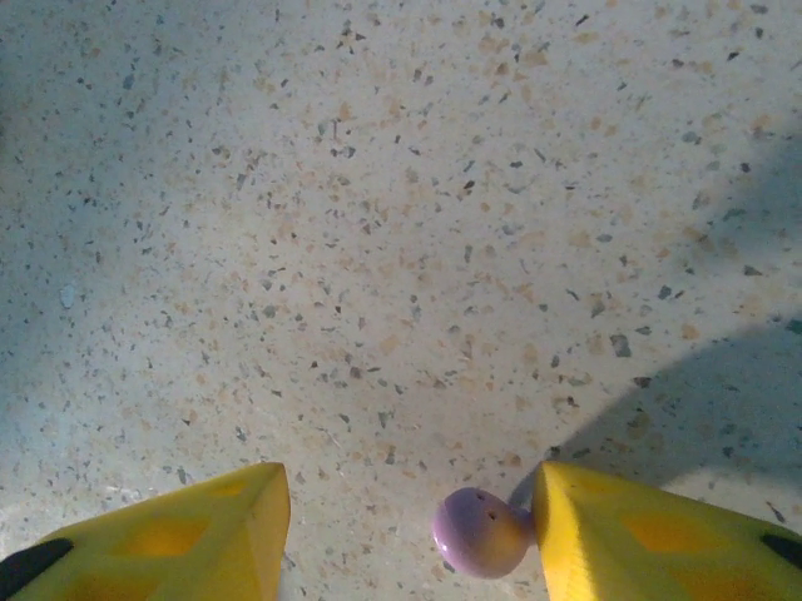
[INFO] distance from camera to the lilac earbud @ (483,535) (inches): 3.6
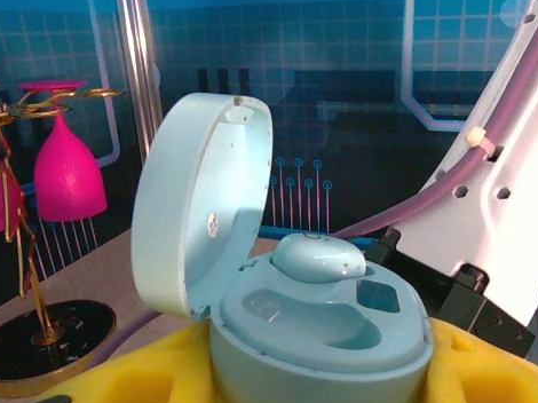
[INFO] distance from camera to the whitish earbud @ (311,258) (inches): 3.5
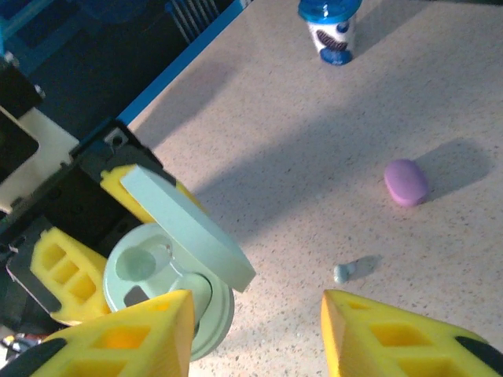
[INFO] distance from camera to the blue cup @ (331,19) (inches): 17.7
